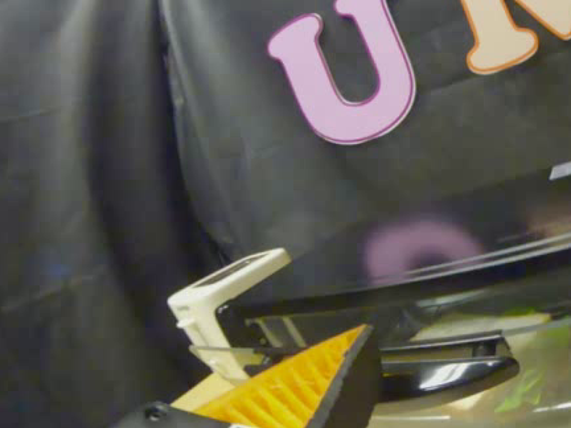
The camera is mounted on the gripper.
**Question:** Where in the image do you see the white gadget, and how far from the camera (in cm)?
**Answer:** (202, 301), 61.9 centimeters

